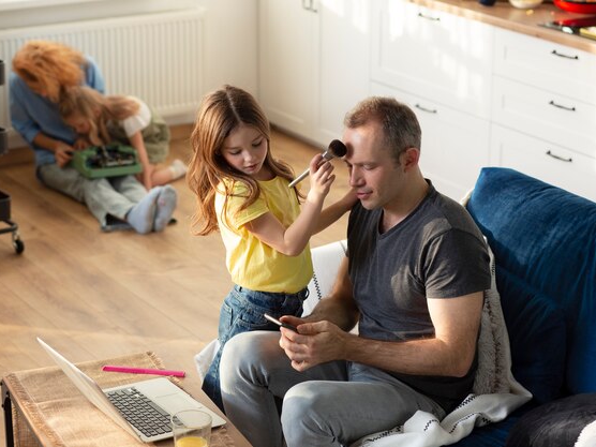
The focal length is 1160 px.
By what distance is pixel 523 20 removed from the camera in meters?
4.78

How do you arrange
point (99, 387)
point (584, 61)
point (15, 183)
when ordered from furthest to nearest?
1. point (15, 183)
2. point (584, 61)
3. point (99, 387)

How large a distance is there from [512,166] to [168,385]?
103 inches

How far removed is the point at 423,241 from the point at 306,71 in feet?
11.8

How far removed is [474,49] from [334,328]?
8.72ft

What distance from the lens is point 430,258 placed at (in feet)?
8.70

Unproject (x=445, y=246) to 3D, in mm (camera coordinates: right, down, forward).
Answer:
(336, 51, 2643)

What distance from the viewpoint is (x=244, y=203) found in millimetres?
2855

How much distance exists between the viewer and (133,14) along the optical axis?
6.11 metres

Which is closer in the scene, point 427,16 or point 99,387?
point 99,387

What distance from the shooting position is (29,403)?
8.69 feet

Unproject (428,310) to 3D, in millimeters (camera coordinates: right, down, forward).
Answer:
(306, 204, 2729)

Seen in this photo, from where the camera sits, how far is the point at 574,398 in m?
2.57

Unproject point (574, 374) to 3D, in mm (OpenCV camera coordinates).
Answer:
(651, 356, 2738)

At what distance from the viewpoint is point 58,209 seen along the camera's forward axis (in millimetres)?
5334

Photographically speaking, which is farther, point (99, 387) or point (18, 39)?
point (18, 39)

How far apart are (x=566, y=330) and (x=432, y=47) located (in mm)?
2698

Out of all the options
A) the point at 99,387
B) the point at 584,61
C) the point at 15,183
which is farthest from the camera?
the point at 15,183

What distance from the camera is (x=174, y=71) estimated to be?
6257 mm

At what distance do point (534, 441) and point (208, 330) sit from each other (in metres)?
1.88

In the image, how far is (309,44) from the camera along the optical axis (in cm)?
606

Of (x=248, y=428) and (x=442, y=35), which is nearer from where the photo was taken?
(x=248, y=428)

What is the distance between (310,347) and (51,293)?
2.09 m
